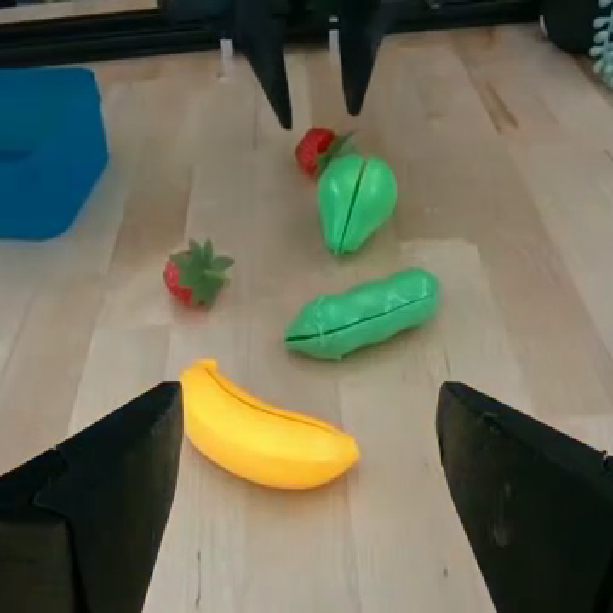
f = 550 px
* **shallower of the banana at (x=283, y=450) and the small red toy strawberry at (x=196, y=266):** the banana
